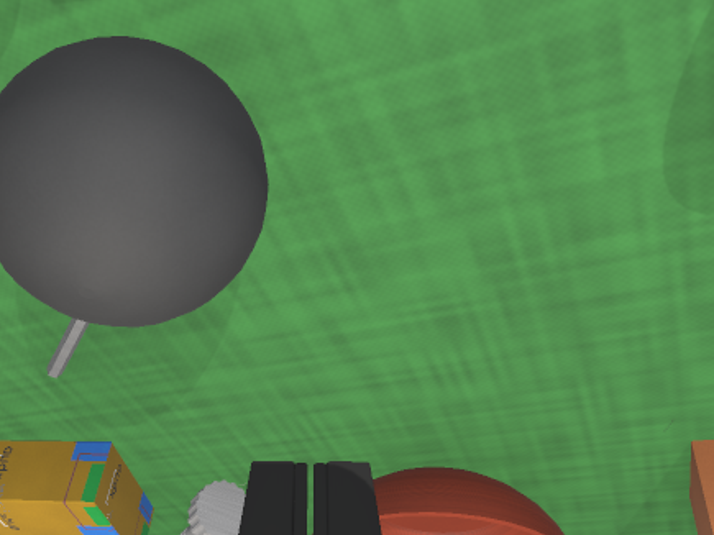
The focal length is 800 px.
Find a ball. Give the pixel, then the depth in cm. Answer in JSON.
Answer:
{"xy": [120, 181], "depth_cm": 15.4}

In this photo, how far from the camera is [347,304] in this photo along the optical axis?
0.872 ft

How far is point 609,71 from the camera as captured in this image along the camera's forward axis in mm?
196

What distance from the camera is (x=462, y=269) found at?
25.0 cm

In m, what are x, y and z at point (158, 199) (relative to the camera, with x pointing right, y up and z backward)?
(-0.039, 0.013, -0.157)

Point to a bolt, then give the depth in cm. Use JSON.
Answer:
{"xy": [207, 522], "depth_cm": 34.8}

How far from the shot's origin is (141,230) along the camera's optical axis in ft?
0.516

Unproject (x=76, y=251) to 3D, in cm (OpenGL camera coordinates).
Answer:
(-5.6, 0.3, -15.7)

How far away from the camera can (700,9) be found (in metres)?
0.183

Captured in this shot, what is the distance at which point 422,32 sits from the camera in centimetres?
19.1

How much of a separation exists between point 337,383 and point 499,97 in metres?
0.137

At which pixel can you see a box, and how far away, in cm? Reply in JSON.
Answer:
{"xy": [61, 501], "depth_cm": 32.7}

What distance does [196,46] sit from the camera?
7.74 inches

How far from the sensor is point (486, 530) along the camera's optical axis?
1.225ft
